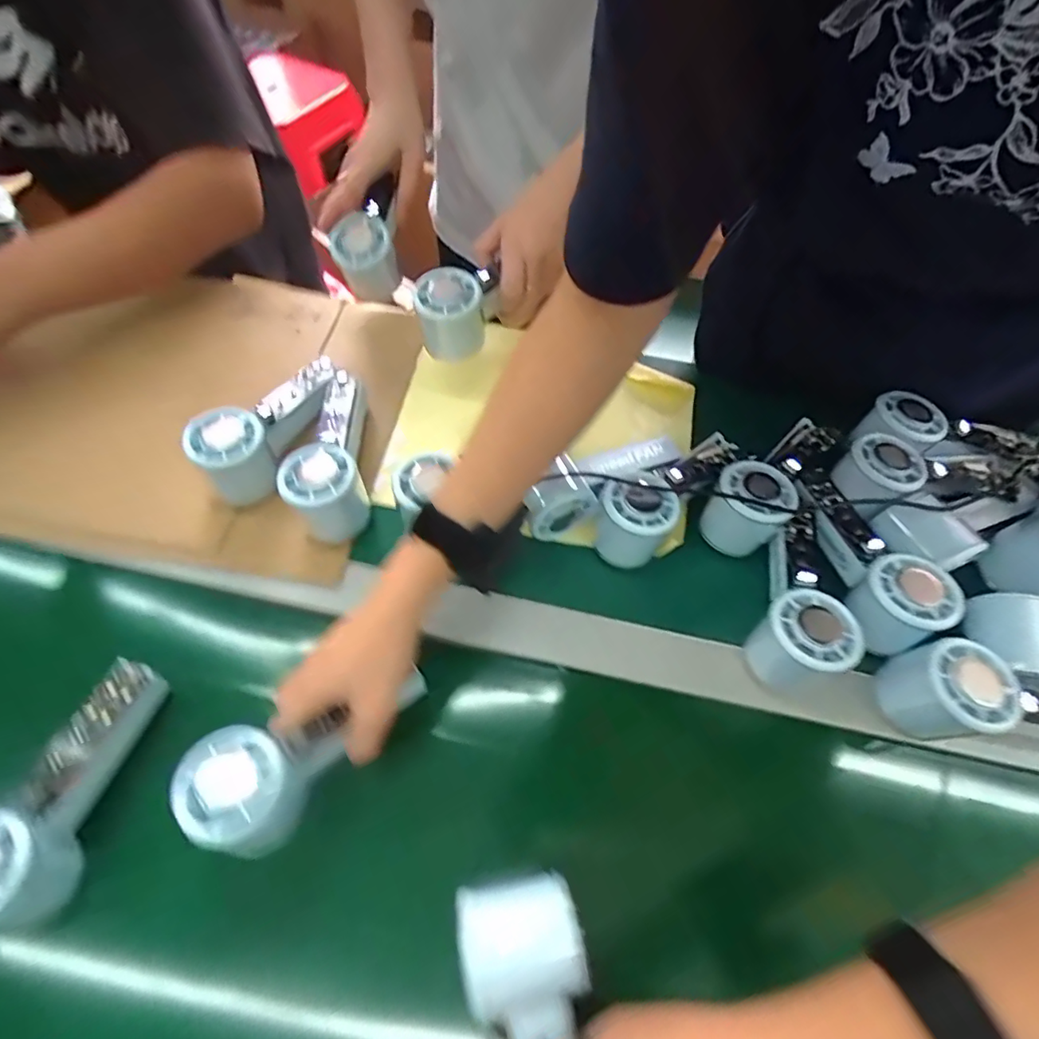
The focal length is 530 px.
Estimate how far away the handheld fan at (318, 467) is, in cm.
44.3
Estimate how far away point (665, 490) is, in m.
0.406
